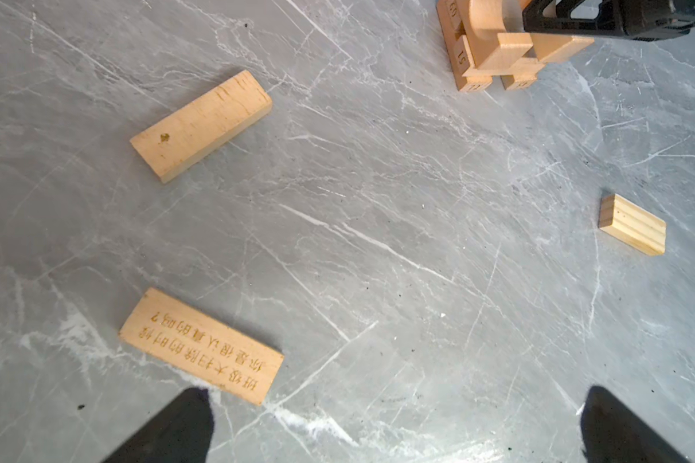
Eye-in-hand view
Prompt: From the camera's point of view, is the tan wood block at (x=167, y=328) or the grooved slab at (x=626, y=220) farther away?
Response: the grooved slab

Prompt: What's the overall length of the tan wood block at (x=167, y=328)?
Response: 75 millimeters

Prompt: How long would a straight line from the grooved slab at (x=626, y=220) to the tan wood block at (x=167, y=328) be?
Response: 334 millimeters

